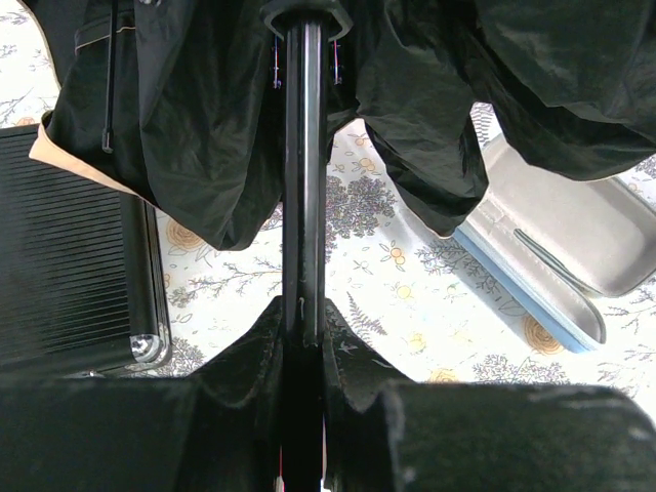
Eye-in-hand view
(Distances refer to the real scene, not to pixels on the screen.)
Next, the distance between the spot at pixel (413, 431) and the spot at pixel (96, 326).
30cm
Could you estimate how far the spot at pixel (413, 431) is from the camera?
3cm
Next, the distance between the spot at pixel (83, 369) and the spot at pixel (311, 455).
24cm
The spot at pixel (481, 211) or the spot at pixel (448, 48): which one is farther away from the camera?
the spot at pixel (481, 211)
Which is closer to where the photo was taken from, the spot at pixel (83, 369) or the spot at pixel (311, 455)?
the spot at pixel (311, 455)
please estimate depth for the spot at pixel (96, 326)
29cm
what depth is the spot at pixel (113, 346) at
28cm
